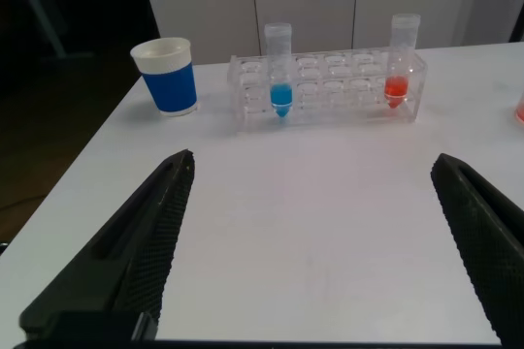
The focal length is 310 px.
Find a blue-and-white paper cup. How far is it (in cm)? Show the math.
Pixel: (163, 57)
Edges: (159, 39), (168, 114)
Span in pixels = √((168 − 159)² + (114 − 39)²) = 76 px
Actual span ≈ 10.6 cm
Depth = focal length × actual span ÷ span in pixels = 310 × 10.6 ÷ 76 = 43.2 cm
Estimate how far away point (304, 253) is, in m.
0.27
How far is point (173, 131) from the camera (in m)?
0.43
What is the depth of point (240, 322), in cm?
22.4
